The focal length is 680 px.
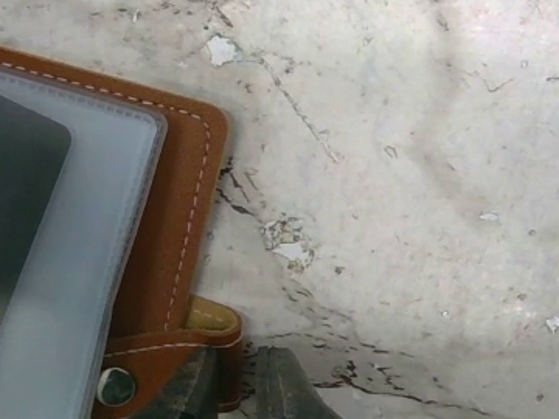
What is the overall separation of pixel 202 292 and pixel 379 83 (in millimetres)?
60

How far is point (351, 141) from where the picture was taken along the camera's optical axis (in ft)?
0.47

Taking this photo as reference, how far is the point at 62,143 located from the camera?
141 mm

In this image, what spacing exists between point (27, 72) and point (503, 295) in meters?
0.11

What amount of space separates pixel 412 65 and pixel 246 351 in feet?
0.24

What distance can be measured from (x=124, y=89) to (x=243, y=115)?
2.5 cm

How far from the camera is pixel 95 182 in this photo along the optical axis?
141 mm

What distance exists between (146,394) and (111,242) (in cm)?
3.6

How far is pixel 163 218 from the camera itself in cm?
14.6

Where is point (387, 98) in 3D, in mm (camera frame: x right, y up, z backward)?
(22, 23, -143)

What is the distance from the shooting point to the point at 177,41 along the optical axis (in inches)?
5.69

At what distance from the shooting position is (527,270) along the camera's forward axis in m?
0.14

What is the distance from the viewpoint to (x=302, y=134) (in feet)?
0.48

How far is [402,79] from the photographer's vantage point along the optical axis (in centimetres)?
14.2

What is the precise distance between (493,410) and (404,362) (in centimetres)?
2.3

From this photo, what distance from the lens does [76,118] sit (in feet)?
0.46

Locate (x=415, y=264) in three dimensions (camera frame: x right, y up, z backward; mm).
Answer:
(30, -12, -147)

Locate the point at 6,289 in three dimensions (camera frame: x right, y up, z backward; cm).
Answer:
(-6.0, -1.8, -14.5)
